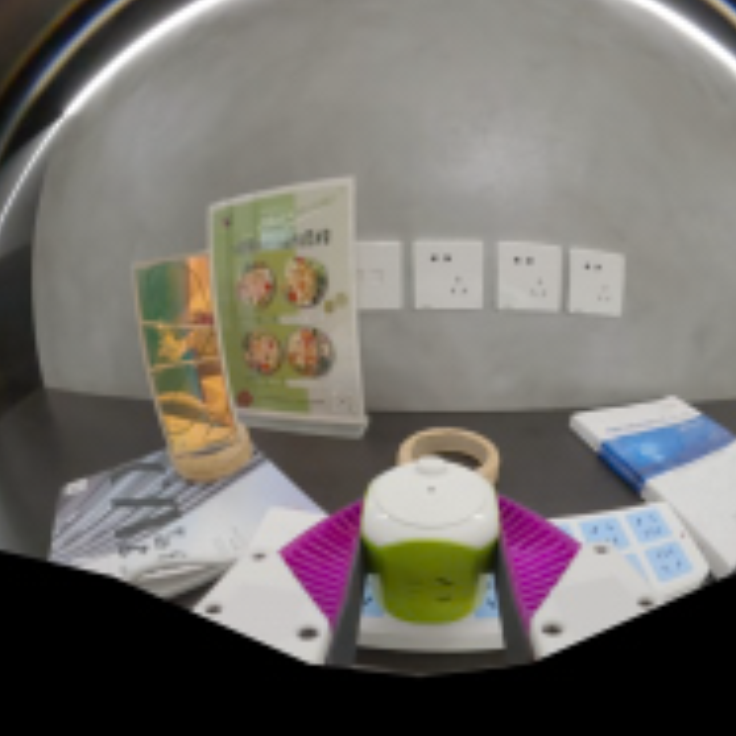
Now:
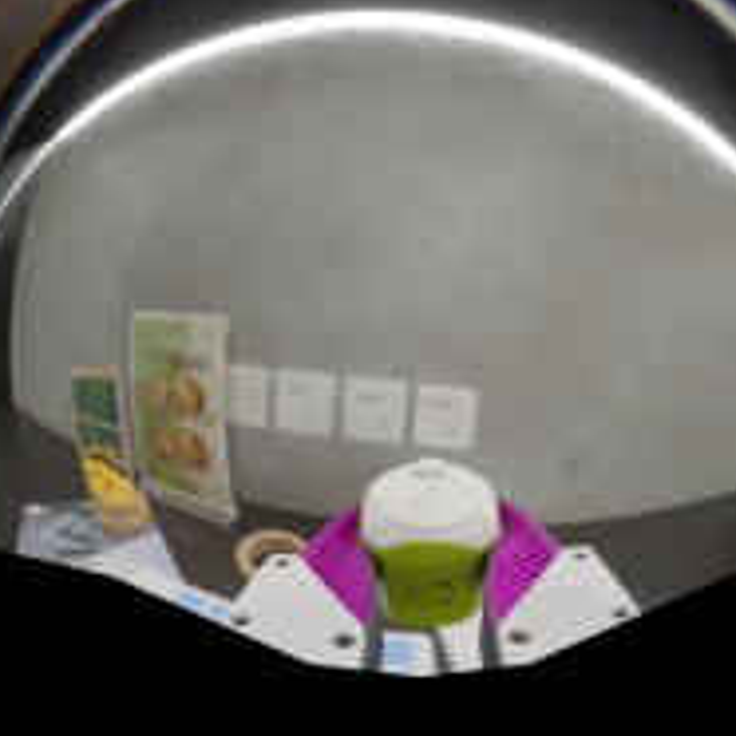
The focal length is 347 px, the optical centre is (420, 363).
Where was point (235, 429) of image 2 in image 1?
[362, 315]
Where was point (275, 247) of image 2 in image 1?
[394, 113]
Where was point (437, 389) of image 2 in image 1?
[588, 252]
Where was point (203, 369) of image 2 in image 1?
[323, 243]
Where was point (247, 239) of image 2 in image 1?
[358, 109]
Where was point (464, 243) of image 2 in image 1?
[589, 115]
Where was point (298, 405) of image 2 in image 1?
[442, 276]
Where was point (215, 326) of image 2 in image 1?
[337, 190]
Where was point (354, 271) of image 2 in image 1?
[490, 133]
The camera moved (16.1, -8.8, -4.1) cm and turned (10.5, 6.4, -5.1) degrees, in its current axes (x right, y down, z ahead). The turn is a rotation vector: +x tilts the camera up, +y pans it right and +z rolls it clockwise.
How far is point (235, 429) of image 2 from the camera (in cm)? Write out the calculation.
Match in image 1: (362, 315)
Lens distortion: too large to triangulate
Depth by eye ≈ 47.7 cm
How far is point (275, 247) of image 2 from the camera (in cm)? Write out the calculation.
Match in image 1: (394, 113)
Lens distortion: too large to triangulate
Depth by eye ≈ 45.6 cm
